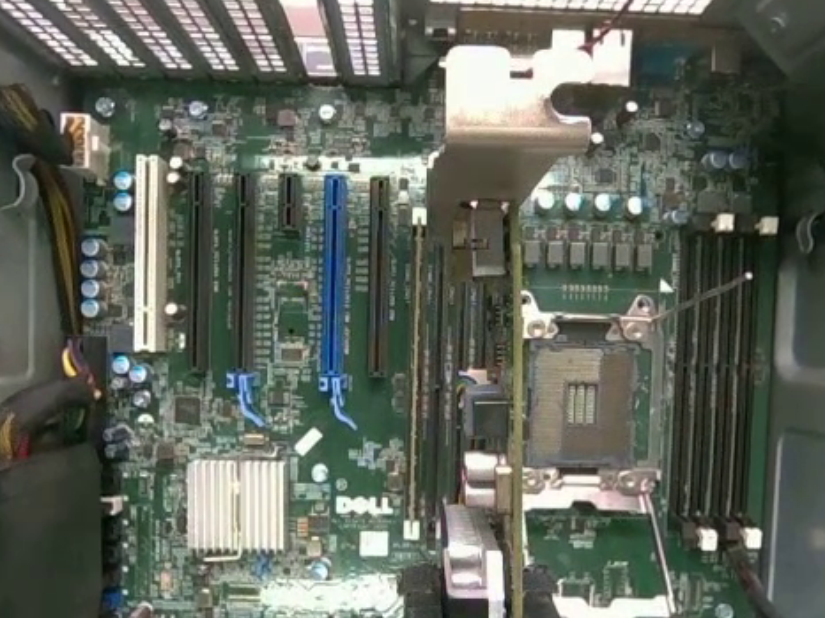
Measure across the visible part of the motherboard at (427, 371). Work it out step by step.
Real size ≈ 30.5 cm
Edge pixels: (110, 387), (766, 356)
Size in the image = sqrt((766 - 110)^2 + (387 - 356)^2) = 657 px
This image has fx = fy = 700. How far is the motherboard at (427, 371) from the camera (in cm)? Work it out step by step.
Distance = focal length * real size / size in the image = 700 * 30.5 / 657 = 32.5 cm
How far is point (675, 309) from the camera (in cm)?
32.1
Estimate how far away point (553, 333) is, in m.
0.32
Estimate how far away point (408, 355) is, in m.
0.32
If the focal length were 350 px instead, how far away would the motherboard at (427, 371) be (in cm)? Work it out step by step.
Distance = focal length * real size / size in the image = 350 * 30.5 / 657 = 16.2 cm
